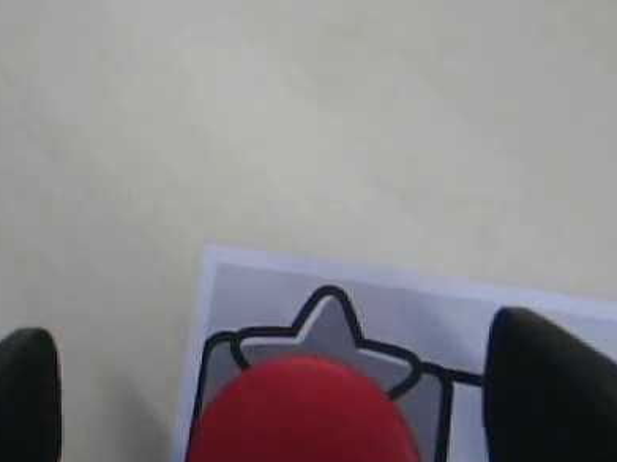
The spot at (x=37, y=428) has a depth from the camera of 4 inches.
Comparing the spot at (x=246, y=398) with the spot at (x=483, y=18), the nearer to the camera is the spot at (x=246, y=398).
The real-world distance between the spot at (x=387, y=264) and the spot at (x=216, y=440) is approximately 3 inches.
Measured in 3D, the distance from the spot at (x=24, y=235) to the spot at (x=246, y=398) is 3 inches.
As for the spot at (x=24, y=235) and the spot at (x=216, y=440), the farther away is the spot at (x=24, y=235).
